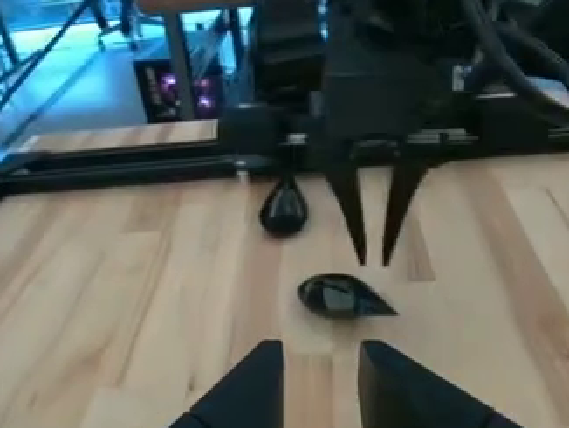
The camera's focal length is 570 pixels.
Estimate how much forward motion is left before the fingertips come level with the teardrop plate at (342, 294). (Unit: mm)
323

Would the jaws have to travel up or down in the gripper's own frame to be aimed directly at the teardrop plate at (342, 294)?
down

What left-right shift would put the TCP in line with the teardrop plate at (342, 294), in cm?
right by 4.5

